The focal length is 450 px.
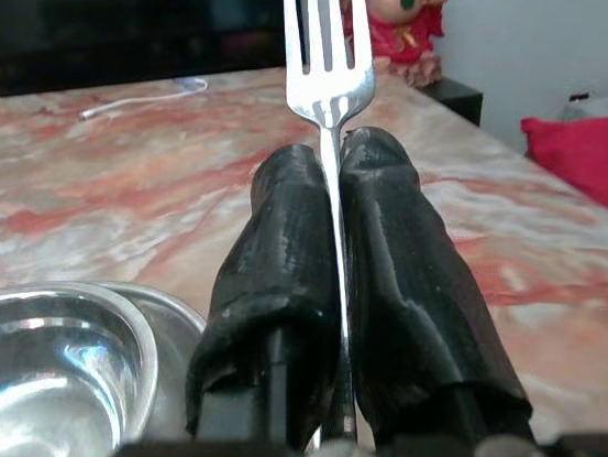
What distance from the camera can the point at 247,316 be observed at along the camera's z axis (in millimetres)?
72

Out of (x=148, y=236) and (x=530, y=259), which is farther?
(x=148, y=236)

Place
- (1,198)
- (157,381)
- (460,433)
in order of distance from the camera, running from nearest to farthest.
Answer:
(460,433) < (157,381) < (1,198)

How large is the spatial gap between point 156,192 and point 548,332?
344mm

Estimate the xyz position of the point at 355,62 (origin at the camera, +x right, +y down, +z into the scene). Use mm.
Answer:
(14, -44, 116)

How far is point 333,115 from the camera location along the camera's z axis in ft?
0.36

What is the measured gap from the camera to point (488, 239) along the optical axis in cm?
32.5

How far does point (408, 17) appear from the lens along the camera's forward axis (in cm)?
119.7

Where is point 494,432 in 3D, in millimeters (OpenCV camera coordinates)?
(28, 30, 66)

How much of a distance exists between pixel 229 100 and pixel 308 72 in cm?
61.1

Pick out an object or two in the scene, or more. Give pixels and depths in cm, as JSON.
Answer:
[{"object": "fork", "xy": [329, 55], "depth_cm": 11.6}]

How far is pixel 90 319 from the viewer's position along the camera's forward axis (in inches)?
8.33

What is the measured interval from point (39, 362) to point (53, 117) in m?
0.59

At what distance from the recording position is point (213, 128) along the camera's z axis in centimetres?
58.2

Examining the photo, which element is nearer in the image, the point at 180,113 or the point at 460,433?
the point at 460,433

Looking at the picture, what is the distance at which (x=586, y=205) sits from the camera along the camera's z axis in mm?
355

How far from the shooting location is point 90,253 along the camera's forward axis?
13.63 inches

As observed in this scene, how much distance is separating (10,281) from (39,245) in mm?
45
